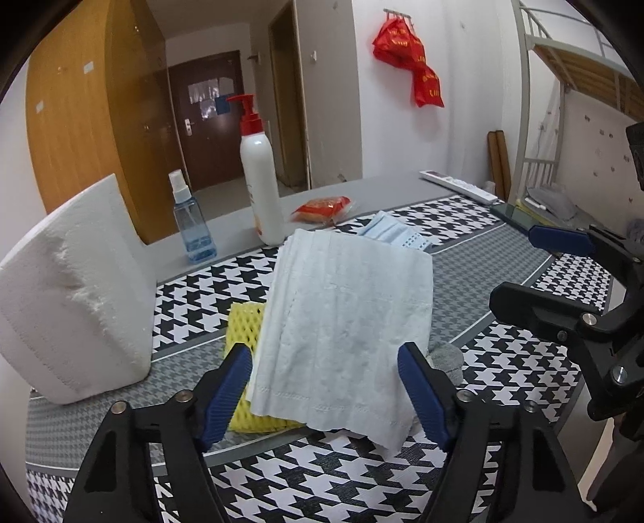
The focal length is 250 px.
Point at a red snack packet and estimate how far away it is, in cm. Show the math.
Pixel: (324, 207)
Edges: (292, 214), (346, 208)
Apparent size = sqrt((346 - 292)^2 + (214 - 208)^2) = 54 px
True size: about 8.3 cm
Distance from the camera = focal length * true size / apparent size = 250 * 8.3 / 54 = 38.4 cm
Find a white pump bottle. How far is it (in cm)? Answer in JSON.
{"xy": [262, 189], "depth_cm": 27.2}
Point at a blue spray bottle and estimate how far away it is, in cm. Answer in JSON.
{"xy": [191, 225], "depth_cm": 28.4}
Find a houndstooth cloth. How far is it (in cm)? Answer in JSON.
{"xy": [362, 475], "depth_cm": 11.6}
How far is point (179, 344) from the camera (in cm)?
20.5
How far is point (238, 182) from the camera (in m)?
3.171
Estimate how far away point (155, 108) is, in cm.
151.2
